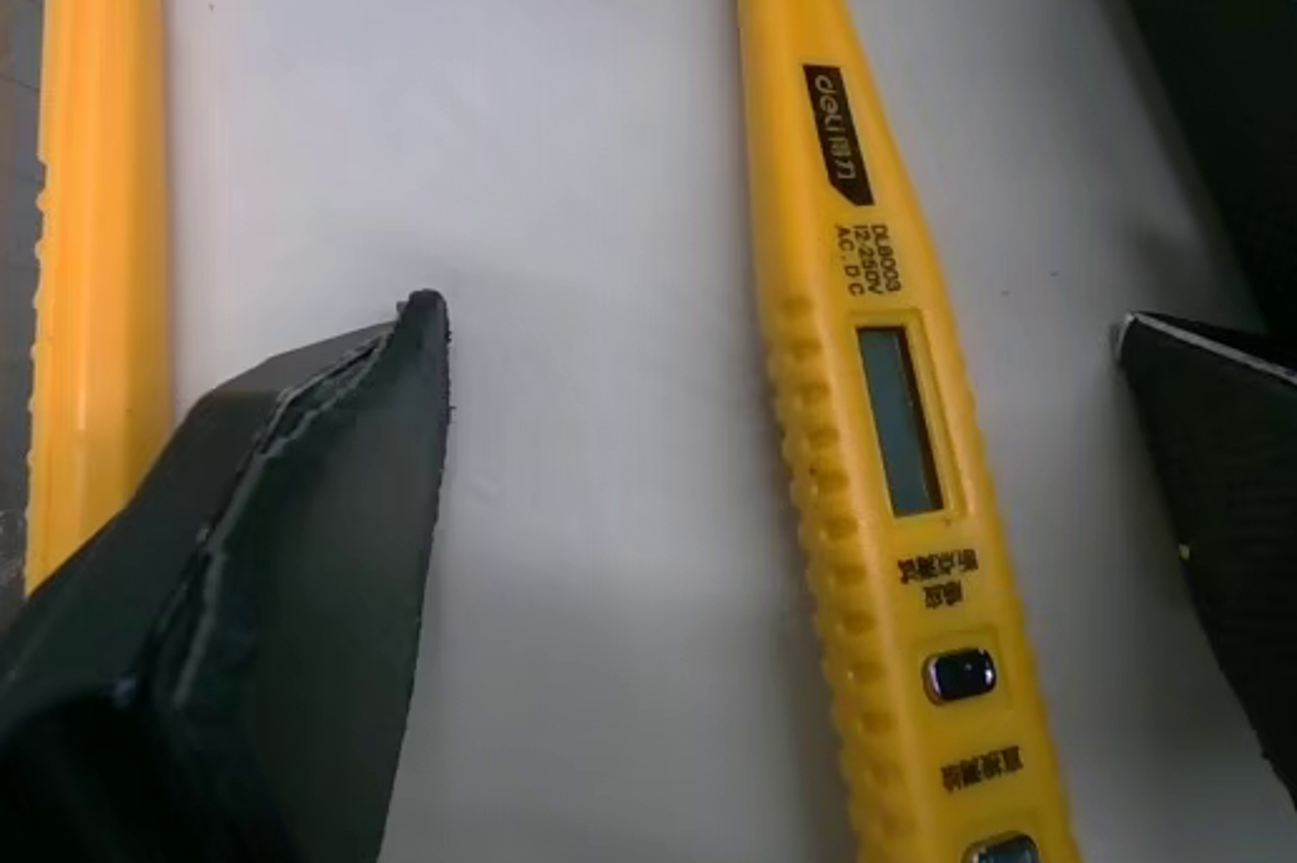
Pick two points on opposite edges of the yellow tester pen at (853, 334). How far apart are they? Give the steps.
Actual span: about 1.7 cm
Opposite edges: (769, 353), (948, 313)
Span in pixels = sqrt((948 - 769)^2 + (353 - 313)^2) = 183 px
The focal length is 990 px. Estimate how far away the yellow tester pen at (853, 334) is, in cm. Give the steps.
Depth = focal length * actual span / span in pixels = 990 * 1.7 / 183 = 9.2 cm
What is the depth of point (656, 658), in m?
0.093
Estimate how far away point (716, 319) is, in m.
0.103
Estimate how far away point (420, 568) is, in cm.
8.2
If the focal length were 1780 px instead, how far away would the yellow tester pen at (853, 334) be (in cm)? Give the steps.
Depth = focal length * actual span / span in pixels = 1780 * 1.7 / 183 = 16.5 cm
